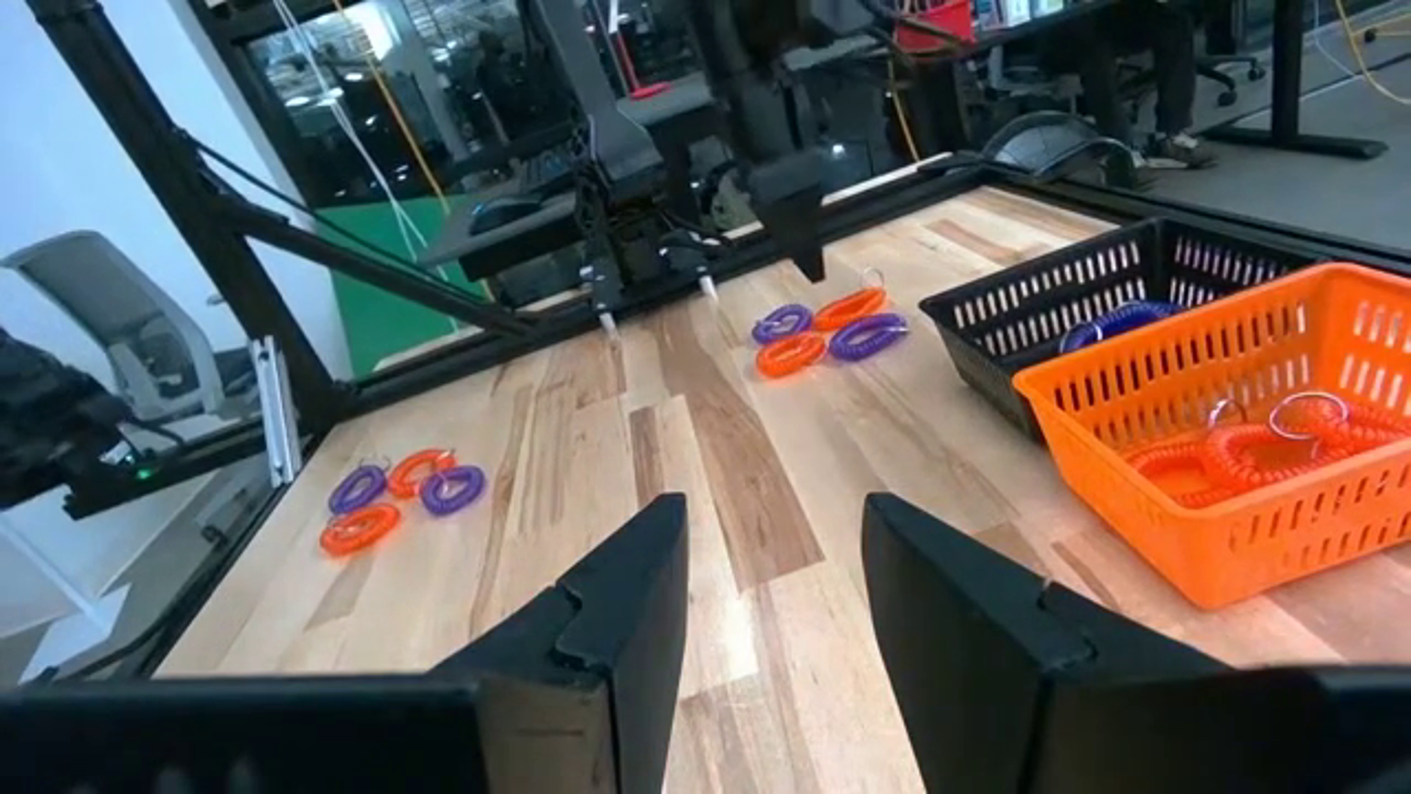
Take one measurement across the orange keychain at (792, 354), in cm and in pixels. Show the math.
True span ≈ 5.1 cm
Opposite edges: (757, 366), (824, 344)
Span in the image = sqrt((824 - 757)^2 + (366 - 344)^2) = 71 px
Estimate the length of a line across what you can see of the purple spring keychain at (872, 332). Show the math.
True span ≈ 6.0 cm
Opposite edges: (831, 354), (902, 318)
Span in the image = sqrt((902 - 831)^2 + (354 - 318)^2) = 80 px
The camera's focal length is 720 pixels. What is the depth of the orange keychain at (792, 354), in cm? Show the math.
Distance from the camera = focal length * true span / span in the image = 720 * 5.1 / 71 = 51.7 cm
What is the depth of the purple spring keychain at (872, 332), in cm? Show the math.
Distance from the camera = focal length * true span / span in the image = 720 * 6.0 / 80 = 54.0 cm
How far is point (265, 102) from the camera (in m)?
3.35
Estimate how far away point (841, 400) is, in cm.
45.7
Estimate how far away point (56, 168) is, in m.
2.60
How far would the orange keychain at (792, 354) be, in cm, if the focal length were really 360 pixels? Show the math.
Distance from the camera = focal length * true span / span in the image = 360 * 5.1 / 71 = 25.9 cm
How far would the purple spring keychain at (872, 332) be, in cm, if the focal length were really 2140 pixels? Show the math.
Distance from the camera = focal length * true span / span in the image = 2140 * 6.0 / 80 = 160.5 cm
